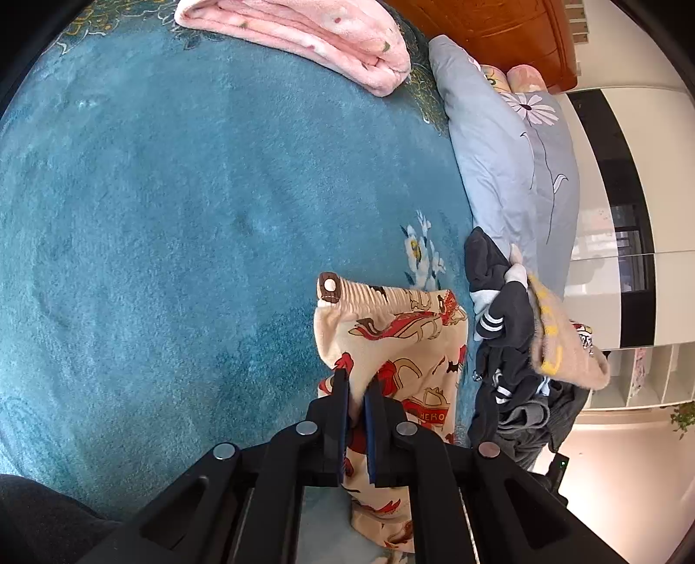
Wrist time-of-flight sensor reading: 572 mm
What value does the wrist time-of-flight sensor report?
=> 572 mm
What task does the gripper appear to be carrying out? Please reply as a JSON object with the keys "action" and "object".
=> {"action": "handling, possibly to fold", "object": "cream garment with a red pattern"}
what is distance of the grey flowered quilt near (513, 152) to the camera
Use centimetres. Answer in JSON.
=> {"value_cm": 38.8}
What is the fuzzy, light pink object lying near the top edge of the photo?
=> A folded pink blanket or similar cloth
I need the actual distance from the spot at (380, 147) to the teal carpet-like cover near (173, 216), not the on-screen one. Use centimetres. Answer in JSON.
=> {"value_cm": 23.5}
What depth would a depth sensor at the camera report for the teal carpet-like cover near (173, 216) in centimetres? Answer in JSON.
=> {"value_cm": 12.1}
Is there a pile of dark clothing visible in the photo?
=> Yes, there is.
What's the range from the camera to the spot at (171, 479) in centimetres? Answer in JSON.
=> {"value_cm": 10.1}
